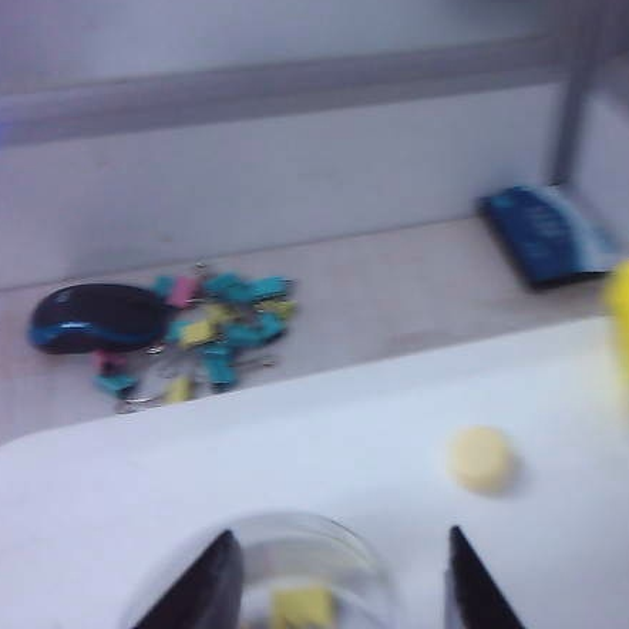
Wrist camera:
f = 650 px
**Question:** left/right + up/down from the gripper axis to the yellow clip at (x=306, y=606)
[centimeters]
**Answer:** 3.8cm to the left, then 18.8cm down

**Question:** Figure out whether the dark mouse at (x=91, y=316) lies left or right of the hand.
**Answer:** left

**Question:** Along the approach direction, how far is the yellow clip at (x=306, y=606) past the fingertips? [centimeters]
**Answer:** about 10.7cm

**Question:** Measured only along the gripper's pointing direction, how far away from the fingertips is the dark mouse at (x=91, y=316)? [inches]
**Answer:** about 13.0in

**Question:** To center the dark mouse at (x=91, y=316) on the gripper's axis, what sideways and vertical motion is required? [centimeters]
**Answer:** 23.1cm to the left, then 18.9cm down

